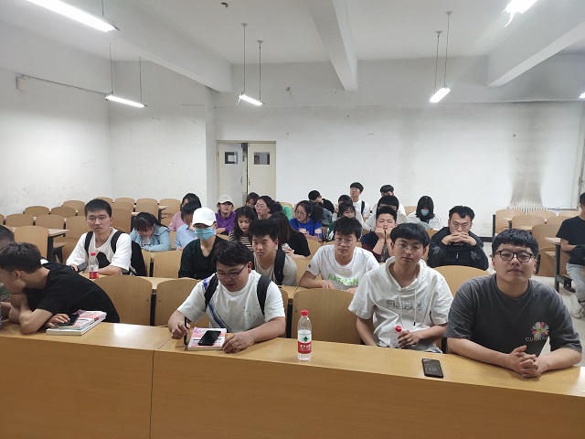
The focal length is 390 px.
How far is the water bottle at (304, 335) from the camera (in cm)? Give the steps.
Edges: (305, 309), (305, 361)
Physical size ~ 23.2 cm
Size in pixels = 361 - 309 = 52 px
Distance = focal length * physical size / size in pixels = 390 * 23.2 / 52 = 174.0 cm
